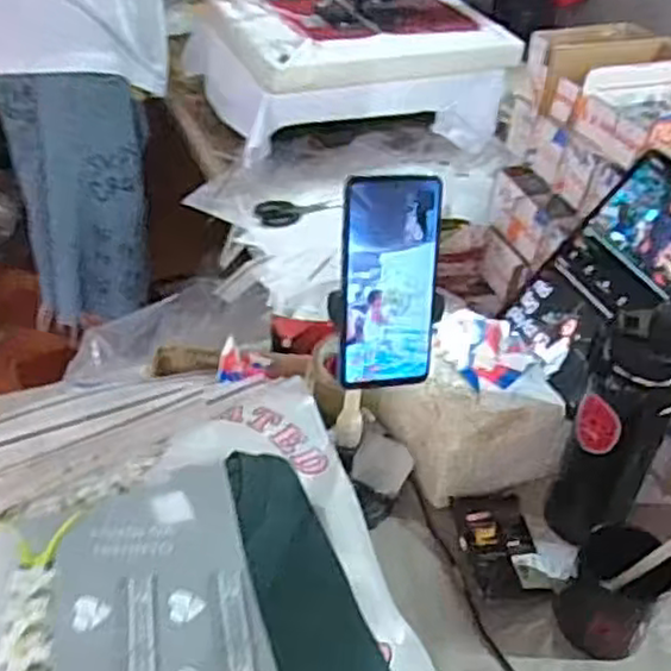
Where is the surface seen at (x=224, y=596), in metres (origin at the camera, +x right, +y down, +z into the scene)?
(-0.072, 0.169, 0.521)

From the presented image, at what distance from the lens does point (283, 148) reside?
1529mm

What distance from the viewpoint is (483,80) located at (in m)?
1.548

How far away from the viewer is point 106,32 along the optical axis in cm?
140.6

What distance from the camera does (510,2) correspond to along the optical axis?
1.722 m

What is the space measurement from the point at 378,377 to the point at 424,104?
1022 mm

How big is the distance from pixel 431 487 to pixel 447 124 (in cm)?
94.9

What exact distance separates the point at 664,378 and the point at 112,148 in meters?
1.092

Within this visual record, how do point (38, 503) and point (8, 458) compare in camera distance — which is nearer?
point (38, 503)

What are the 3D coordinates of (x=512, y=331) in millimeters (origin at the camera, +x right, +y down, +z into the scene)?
(194, -4, 899)

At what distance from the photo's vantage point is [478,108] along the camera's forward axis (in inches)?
61.80

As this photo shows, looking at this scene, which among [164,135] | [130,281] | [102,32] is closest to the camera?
[102,32]

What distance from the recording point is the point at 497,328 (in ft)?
2.966

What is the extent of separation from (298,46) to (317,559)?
3.476ft

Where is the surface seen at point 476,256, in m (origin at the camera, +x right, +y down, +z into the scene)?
(0.190, -0.106, 1.107)

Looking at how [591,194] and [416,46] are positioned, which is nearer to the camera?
[591,194]

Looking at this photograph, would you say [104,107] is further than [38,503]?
Yes

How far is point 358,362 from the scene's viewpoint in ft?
2.122

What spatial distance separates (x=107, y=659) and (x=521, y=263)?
0.772m

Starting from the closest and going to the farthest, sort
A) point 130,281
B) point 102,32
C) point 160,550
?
point 160,550 < point 102,32 < point 130,281

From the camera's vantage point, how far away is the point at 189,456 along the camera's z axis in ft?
2.140

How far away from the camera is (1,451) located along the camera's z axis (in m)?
0.831

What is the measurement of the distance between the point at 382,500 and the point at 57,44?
97.6 cm
